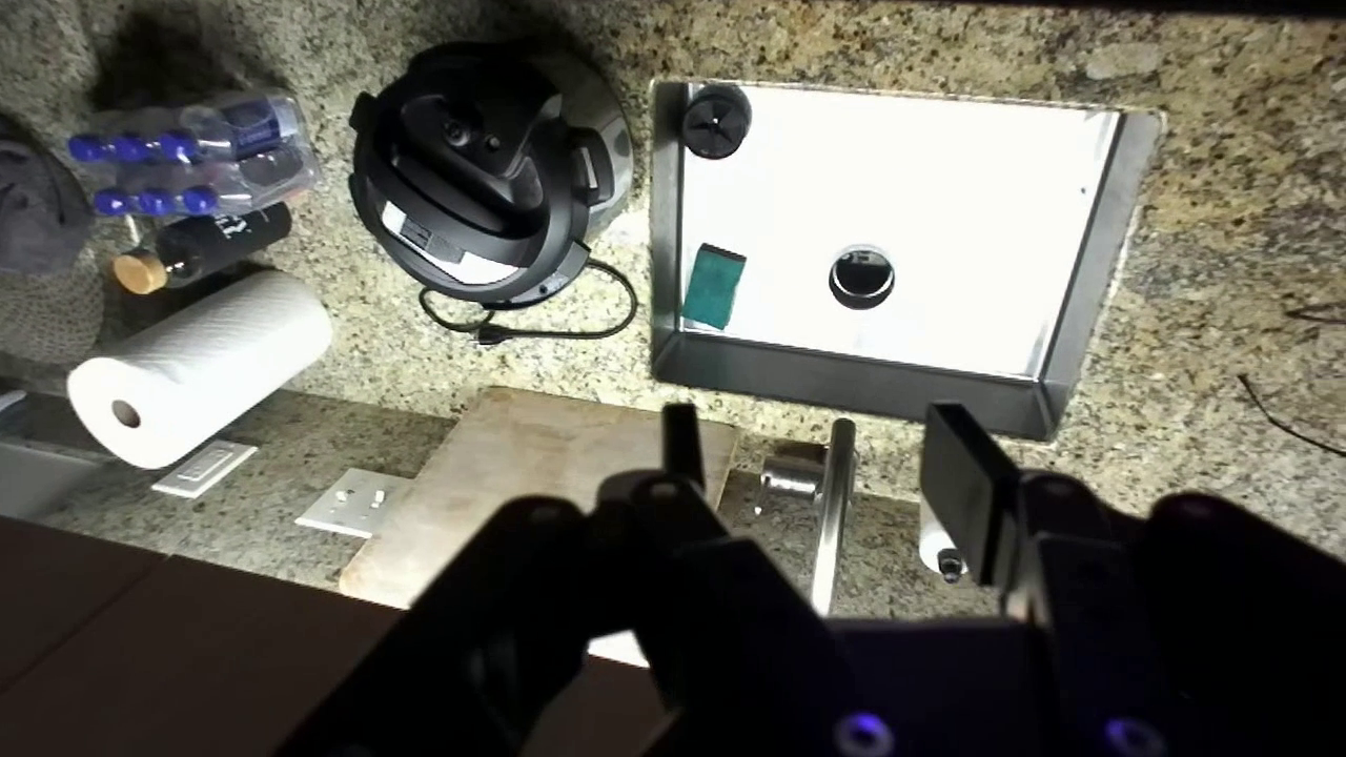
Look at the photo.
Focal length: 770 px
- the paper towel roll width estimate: 15.2cm.
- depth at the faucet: 72.3cm.
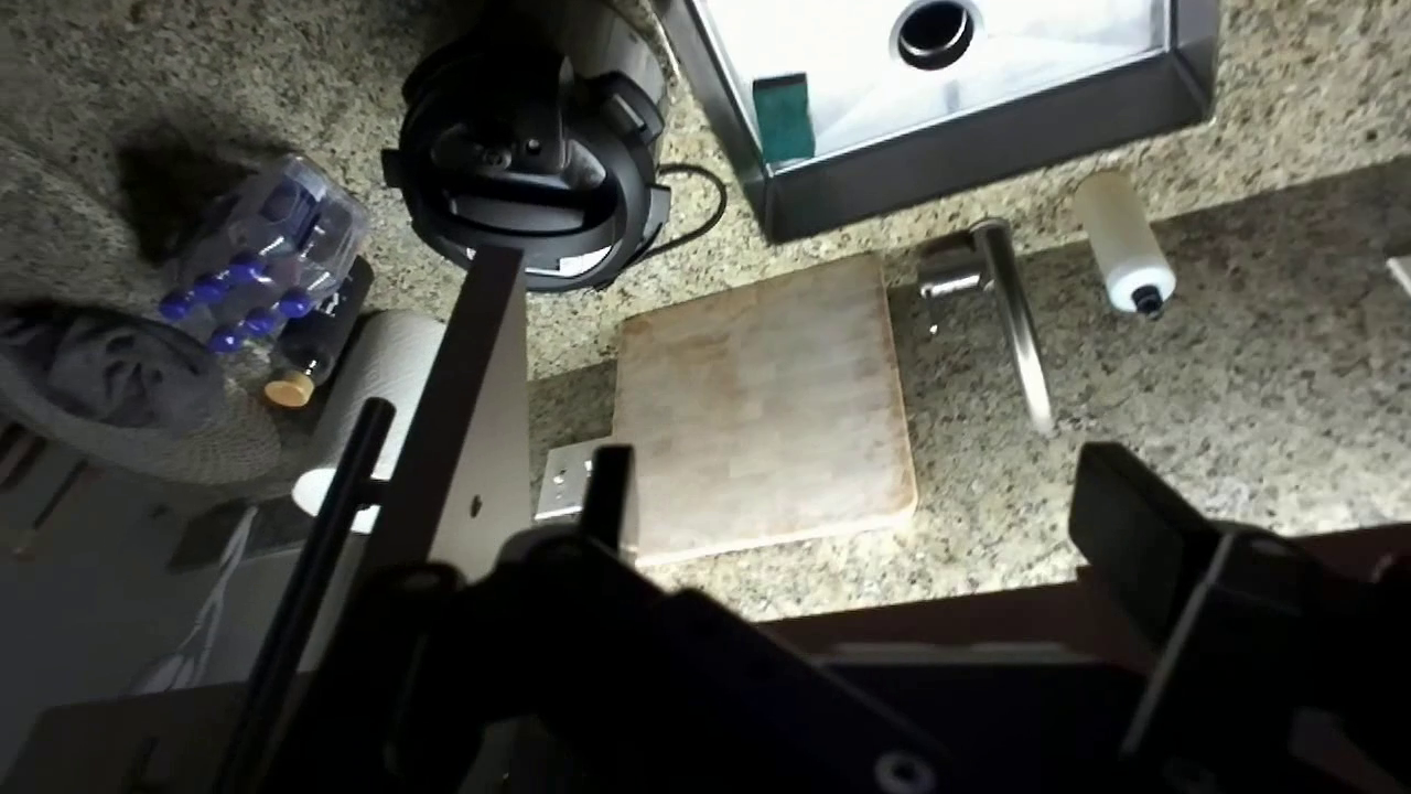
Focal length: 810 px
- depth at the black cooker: 66.9cm.
